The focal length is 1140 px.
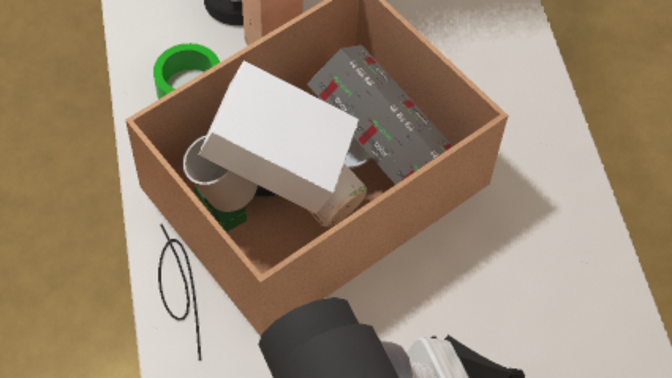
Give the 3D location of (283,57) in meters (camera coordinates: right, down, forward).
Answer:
(-0.074, -0.187, 1.623)

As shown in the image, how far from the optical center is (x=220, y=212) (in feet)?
5.17

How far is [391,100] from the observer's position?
60.75 inches

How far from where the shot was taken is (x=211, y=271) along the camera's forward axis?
1.55 m

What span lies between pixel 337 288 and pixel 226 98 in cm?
30.9

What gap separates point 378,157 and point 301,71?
214 mm

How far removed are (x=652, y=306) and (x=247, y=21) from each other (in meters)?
0.70

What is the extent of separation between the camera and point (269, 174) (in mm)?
1434

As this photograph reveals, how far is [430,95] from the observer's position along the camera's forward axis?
64.22 inches

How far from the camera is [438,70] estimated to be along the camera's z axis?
5.160 ft

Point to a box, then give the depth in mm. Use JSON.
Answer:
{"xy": [380, 113], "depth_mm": 1541}

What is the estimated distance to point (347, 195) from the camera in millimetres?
1497

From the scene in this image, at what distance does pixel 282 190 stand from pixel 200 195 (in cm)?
18.9

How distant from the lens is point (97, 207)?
2.60 meters

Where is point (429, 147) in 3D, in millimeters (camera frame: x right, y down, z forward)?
(122, -54, 1522)
